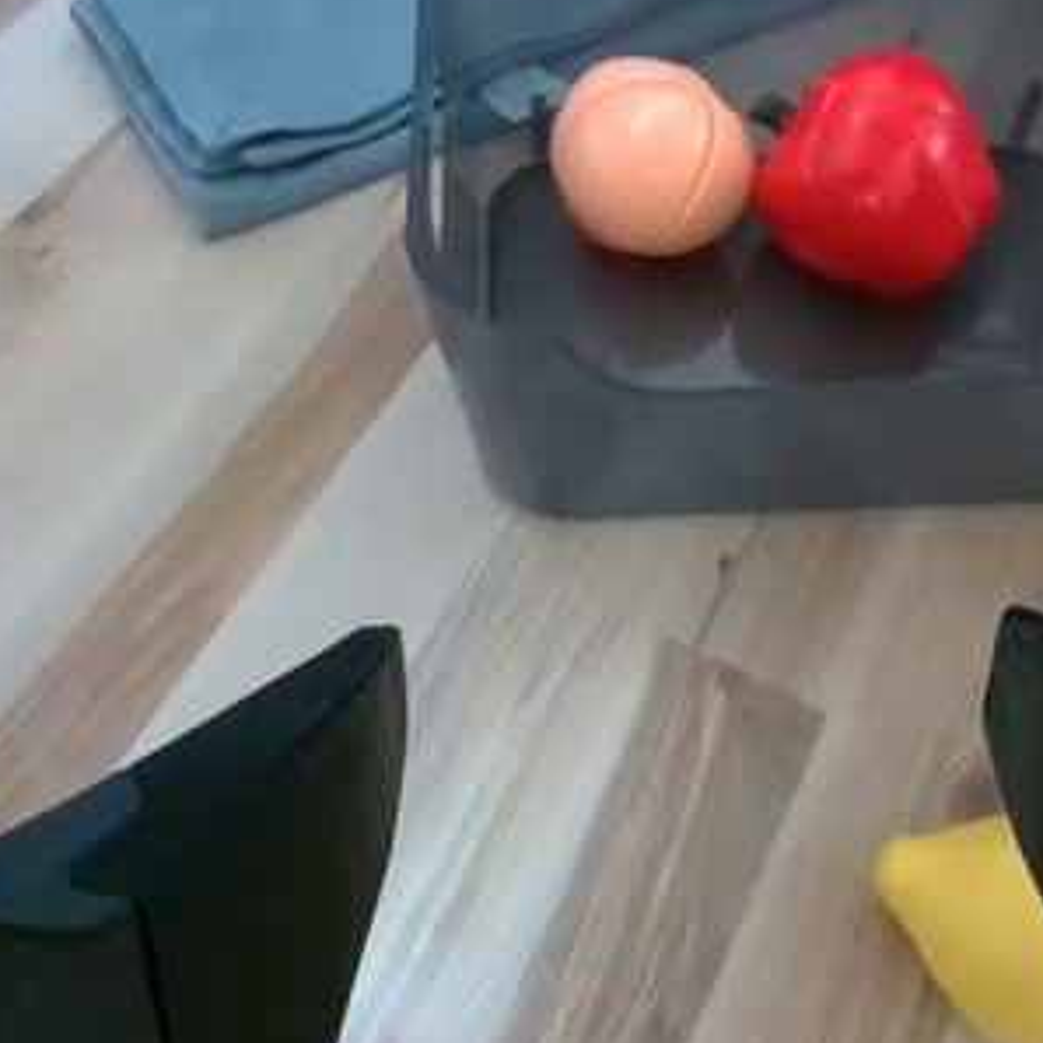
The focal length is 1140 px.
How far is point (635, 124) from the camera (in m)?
0.28
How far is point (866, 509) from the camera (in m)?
0.28
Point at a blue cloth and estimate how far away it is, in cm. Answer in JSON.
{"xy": [250, 26], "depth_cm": 35.1}
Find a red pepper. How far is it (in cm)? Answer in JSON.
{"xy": [880, 183], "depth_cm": 27.1}
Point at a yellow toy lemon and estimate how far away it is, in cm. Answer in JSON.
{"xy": [960, 894], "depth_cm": 20.1}
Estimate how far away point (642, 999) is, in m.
0.22
